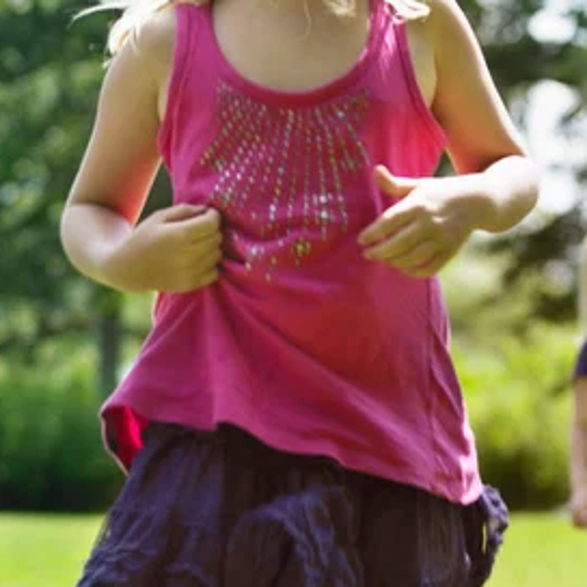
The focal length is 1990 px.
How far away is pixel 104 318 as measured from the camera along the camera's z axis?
136ft

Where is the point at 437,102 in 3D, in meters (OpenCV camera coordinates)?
(0.26, -0.35, 3.63)

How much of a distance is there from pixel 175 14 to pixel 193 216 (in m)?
0.47

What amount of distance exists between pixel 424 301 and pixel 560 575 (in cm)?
1172

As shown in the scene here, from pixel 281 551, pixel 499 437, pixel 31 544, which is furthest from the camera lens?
pixel 499 437

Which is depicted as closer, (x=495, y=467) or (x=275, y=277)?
(x=275, y=277)

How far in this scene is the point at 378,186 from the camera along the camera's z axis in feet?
11.0

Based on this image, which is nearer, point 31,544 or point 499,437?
point 31,544

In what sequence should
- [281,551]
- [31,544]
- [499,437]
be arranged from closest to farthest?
[281,551] < [31,544] < [499,437]

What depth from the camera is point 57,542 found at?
765 inches

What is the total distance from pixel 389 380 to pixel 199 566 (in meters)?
0.47

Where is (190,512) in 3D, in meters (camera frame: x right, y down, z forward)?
(-0.17, 0.36, 3.30)

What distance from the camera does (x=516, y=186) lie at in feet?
11.3

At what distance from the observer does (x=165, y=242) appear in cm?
332

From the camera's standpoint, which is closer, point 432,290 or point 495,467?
point 432,290

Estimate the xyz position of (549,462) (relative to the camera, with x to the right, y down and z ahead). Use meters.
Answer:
(2.99, 1.98, 23.35)

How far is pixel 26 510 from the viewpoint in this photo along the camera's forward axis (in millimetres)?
27124

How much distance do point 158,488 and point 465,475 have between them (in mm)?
549

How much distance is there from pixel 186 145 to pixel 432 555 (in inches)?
32.8

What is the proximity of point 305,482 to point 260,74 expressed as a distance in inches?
28.8

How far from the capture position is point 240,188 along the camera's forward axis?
3418 mm

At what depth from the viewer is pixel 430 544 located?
11.2ft

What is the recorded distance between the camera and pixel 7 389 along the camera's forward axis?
91.8ft
